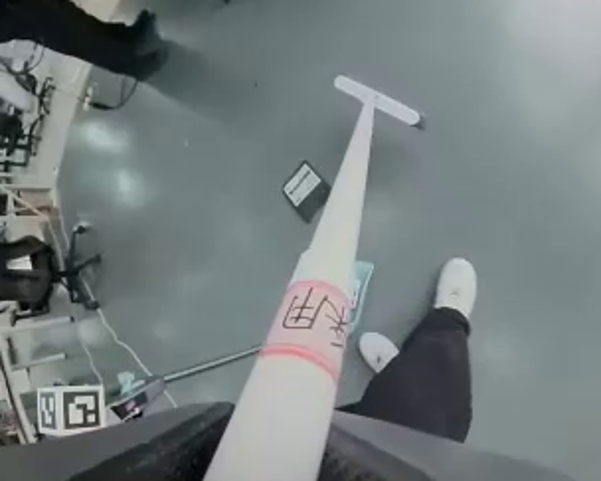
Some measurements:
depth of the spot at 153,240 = 159 cm.
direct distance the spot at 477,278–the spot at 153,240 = 157 cm.
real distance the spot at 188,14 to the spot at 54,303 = 313 cm.
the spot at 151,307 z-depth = 162 cm.
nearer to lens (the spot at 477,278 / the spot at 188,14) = The spot at 477,278.
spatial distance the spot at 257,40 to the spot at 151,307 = 155 cm.
